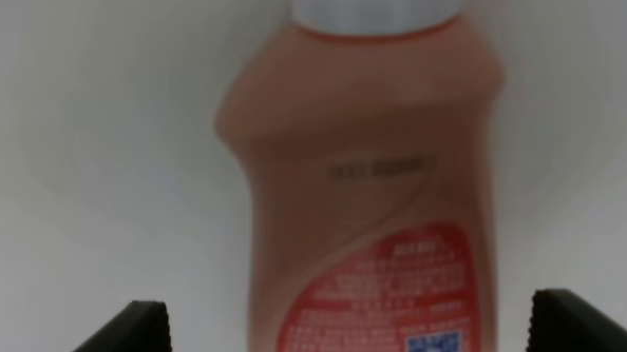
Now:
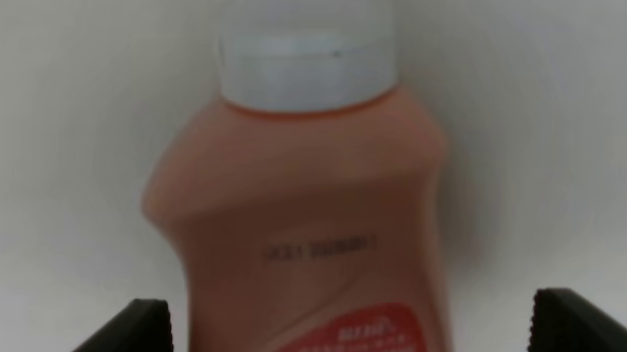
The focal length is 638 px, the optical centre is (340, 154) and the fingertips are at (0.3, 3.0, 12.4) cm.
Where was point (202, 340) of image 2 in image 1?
[266, 255]
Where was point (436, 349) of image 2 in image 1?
[482, 269]
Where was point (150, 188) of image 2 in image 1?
[223, 107]
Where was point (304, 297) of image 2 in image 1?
[364, 215]
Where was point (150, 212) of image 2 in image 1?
[222, 130]
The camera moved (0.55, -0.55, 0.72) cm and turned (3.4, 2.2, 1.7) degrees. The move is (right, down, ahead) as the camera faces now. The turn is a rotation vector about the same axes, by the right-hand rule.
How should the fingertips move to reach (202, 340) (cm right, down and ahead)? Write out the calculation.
Match in image 1: (266, 255)
Lens distortion: small
With the camera's turn undone = (266, 255) rotated by (-3.4, -2.2, -1.7) degrees = (244, 297)
Disparity in y = 297 − 340 = -43 px
Pixels from centre = 297 − 154 = 143 px
Depth = (focal length × move down − pixels from centre × move ahead) / disparity = (638 × (-0.55) − 143 × 0.72) / (-43) = (-350.9 − 102.96) / (-43) = -453.86 / (-43) = 10.6 cm
Right of the camera = (x − centre x) × depth / focal length = (202 − 340) × 10.6 / 638 = -2.3 cm
Down from the camera = (y − centre y) × depth / focal length = (340 − 154) × 10.6 / 638 = 3.1 cm
Offset = (right, down, depth) − fingertips = (-2.3, 3.1, 10.6) − (0.3, 3.0, 12.4) = (-2.6, 0.1, -1.8) cm
Between the fingers? maybe
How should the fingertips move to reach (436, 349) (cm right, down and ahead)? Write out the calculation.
Match in image 1: (482, 269)
Lens distortion: small
With the camera's turn undone = (482, 269) rotated by (-3.4, -2.2, -1.7) degrees = (462, 304)
Disparity in y = 304 − 349 = -45 px
Pixels from centre = 304 − 154 = 150 px
Depth = (focal length × move down − pixels from centre × move ahead) / disparity = (638 × (-0.55) − 150 × 0.72) / (-45) = (-350.9 − 108) / (-45) = -458.9 / (-45) = 10.2 cm
Right of the camera = (x − centre x) × depth / focal length = (436 − 340) × 10.2 / 638 = 1.5 cm
Down from the camera = (y − centre y) × depth / focal length = (349 − 154) × 10.2 / 638 = 3.1 cm
Offset = (right, down, depth) − fingertips = (1.5, 3.1, 10.2) − (0.3, 3.0, 12.4) = (1.2, 0.1, -2.2) cm
Between the fingers? yes
